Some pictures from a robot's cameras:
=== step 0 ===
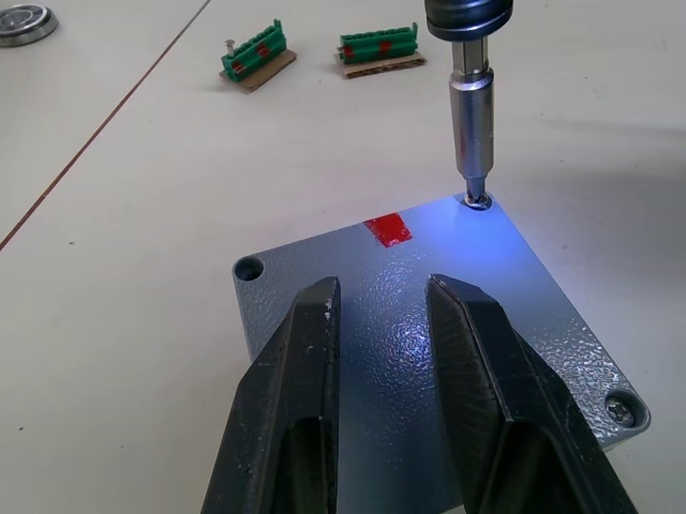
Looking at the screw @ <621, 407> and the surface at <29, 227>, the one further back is the surface at <29, 227>.
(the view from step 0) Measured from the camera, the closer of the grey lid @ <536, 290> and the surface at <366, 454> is the surface at <366, 454>.
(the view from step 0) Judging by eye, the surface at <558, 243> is 7.0 inches from the camera.
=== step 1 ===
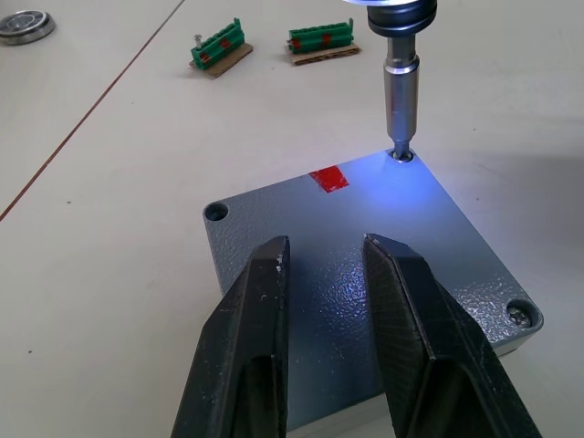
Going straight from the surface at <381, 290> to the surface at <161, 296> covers 4.5 inches.
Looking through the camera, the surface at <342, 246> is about 4.3 inches away.
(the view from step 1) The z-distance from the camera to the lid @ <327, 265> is 4.1 inches.
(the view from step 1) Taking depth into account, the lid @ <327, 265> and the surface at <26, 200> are 7.8 inches apart.
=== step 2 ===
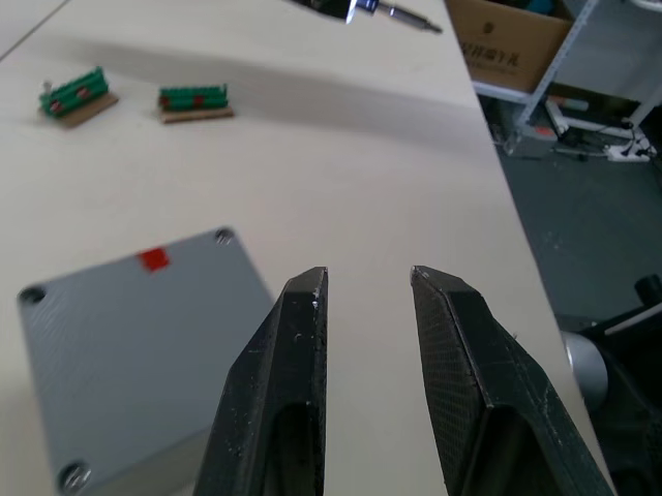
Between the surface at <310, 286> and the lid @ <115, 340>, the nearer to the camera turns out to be the surface at <310, 286>.
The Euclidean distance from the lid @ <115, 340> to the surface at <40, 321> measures 1.0 inches.
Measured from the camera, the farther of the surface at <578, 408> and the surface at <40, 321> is the surface at <578, 408>.
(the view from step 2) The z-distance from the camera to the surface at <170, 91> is 11.0 inches.
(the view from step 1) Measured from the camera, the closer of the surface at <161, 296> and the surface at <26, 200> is the surface at <161, 296>.
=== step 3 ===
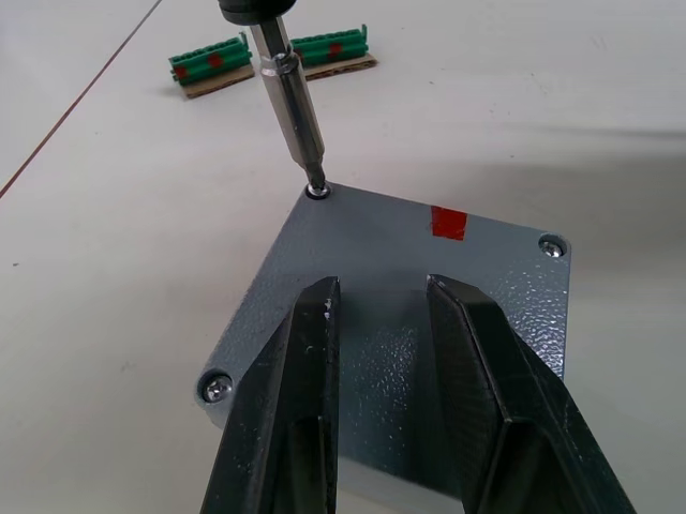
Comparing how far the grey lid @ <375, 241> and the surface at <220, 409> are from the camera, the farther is the grey lid @ <375, 241>.
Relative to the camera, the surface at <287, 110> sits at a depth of 3.7 inches.
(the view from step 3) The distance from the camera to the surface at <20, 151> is 9.3 inches.
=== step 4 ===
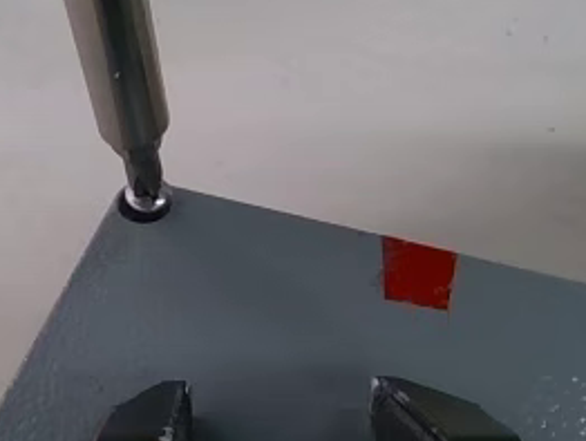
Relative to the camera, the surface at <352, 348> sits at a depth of 4.3 inches.
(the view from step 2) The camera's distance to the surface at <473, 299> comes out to 3.0 inches.
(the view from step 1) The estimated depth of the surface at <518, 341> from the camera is 3.7 inches.
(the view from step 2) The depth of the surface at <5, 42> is 12.7 inches.
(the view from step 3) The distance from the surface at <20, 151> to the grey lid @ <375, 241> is 9.3 inches.
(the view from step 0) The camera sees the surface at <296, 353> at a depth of 2.7 inches.
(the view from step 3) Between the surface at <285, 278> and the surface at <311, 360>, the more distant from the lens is the surface at <285, 278>.
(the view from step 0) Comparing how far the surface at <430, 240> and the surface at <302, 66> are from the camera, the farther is the surface at <302, 66>.
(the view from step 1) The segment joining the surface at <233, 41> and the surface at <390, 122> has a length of 7.6 inches.
